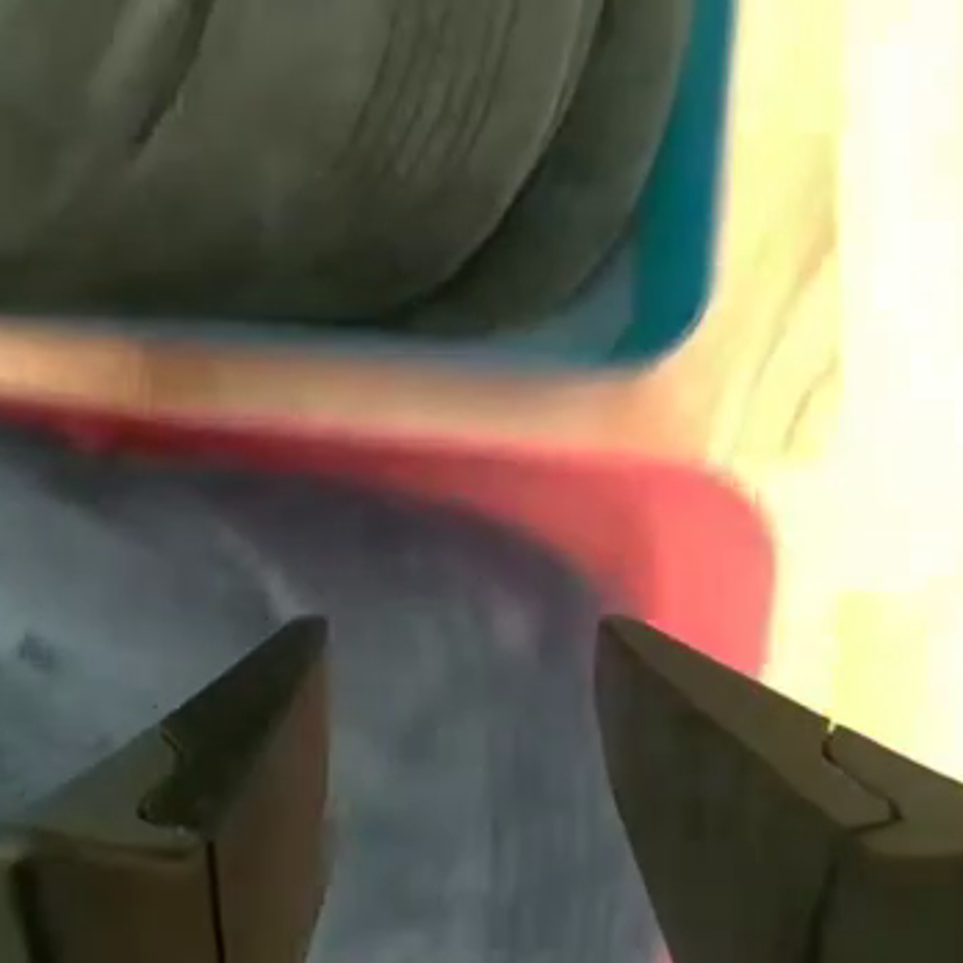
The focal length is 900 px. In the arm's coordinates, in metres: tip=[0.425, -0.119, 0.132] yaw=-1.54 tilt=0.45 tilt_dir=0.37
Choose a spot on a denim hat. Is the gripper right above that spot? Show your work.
Denim hat: pixel (51, 579)
Going straight down, the gripper lands at: (499, 623)
Gap right in the image ≈ -0.080 m
Gap up in the image ≈ 0.010 m
Image right, in the arm's axes = (cos(yaw), sin(yaw)) = (cos(-1.54), sin(-1.54)) = (0.031, -1.000)
Image up, in the arm's axes = (-sin(yaw), cos(yaw)) = (1.000, 0.031)
Move = gap right × image right + gap up × image up = -0.080 × (0.031, -1.000) + 0.010 × (1.000, 0.031) = (0.008, 0.080) m
New position = tip + move = (0.425, -0.119) + (0.008, 0.080) = (0.433, -0.039) m
Distance to move = √(0.008² + 0.080²) = 0.080 m
Lined up (within 0.02 m)? 0.080 ≥ 0.02, so no
